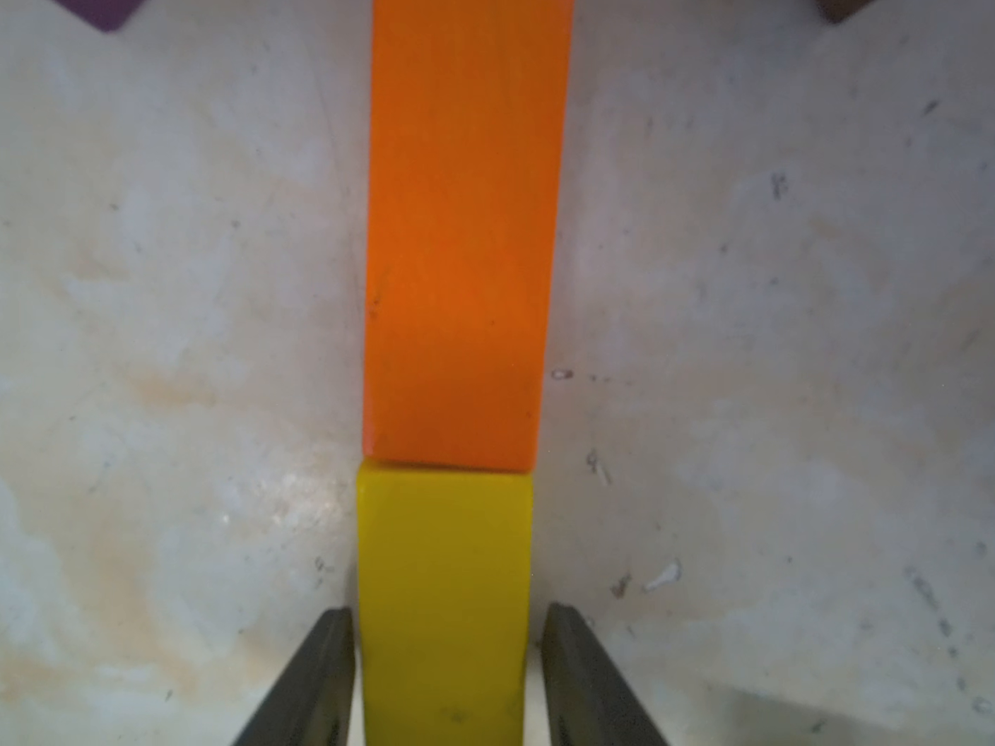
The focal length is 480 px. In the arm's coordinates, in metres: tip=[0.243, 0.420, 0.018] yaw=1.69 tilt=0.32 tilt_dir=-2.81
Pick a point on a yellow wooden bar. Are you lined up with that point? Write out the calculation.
Yellow wooden bar: at (445, 523)
Where the gripper would land: (456, 620)
Offset right in the picture ≈ -0.001 m
Offset up in the picture ≈ 0.026 m
Picture right, in the arm's axes = (cos(yaw), sin(yaw)) = (cos(1.69), sin(1.69)) = (-0.119, 0.993)
Picture up, in the arm's axes = (-sin(yaw), cos(yaw)) = (-0.993, -0.119)
Move = offset right × picture right + offset up × picture up = -0.001 × (-0.119, 0.993) + 0.026 × (-0.993, -0.119) = (-0.026, -0.004) m
Goal = tip + move = (0.243, 0.420) + (-0.026, -0.004) = (0.217, 0.416) m
Length of the move = √((-0.026)² + (-0.004)²) = 0.026 m
Lined up (within 0.02 m)? 0.026 ≥ 0.02, so no
